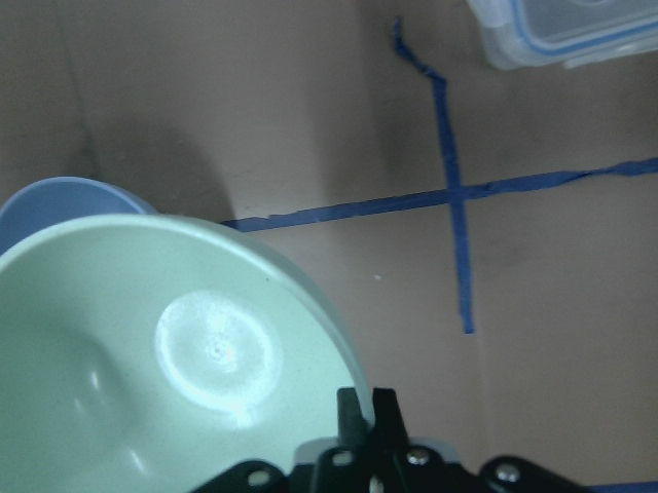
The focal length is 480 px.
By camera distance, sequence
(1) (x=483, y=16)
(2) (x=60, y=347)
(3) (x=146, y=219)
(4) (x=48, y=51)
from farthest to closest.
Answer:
(4) (x=48, y=51)
(1) (x=483, y=16)
(2) (x=60, y=347)
(3) (x=146, y=219)

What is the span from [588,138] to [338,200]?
0.165 metres

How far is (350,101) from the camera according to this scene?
0.312m

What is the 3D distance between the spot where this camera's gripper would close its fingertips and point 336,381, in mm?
20

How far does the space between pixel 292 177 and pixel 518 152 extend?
0.492 feet

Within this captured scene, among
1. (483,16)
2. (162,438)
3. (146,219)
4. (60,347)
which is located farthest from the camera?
(483,16)

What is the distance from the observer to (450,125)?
309mm

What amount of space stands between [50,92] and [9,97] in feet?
0.107

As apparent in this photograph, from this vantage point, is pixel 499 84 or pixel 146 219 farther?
pixel 499 84

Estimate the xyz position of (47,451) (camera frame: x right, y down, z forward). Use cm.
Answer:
(-10.4, 7.5, 17.0)

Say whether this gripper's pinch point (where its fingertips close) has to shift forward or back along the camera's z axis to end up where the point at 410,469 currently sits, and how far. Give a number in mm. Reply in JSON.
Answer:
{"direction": "back", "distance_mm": 52}

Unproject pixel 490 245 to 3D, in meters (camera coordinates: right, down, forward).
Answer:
(0.105, 0.002, 0.322)

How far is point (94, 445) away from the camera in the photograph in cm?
18.2

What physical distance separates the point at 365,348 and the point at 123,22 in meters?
0.280

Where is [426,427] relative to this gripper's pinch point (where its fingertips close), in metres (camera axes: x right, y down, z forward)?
(0.057, 0.078, 0.194)

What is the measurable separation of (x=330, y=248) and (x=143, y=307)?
0.163 m

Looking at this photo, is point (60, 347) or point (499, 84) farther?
point (499, 84)

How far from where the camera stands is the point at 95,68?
0.326m

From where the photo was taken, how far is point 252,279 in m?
0.180

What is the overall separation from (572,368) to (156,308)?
282 millimetres

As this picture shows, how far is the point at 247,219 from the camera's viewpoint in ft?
1.101

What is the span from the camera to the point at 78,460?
0.177 m

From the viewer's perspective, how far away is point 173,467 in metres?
0.196

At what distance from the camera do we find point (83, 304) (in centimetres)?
17.2

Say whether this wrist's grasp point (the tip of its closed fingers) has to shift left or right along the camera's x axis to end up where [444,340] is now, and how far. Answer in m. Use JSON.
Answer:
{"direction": "right", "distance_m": 0.067}

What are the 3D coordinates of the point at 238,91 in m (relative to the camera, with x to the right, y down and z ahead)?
(-0.065, -0.102, 0.319)

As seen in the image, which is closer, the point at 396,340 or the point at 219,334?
the point at 219,334
